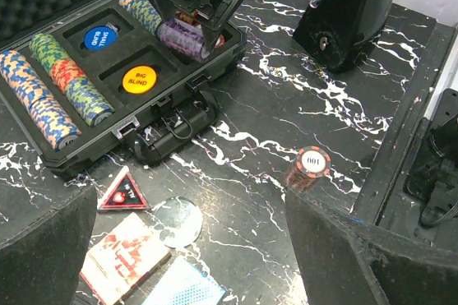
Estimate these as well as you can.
For alignment with the red triangular card, what lateral step should the arm take?
Answer: Left by 9.1 centimetres.
How far does the hand have to reach forward to get level with the red triangular card?
Answer: 14.4 centimetres.
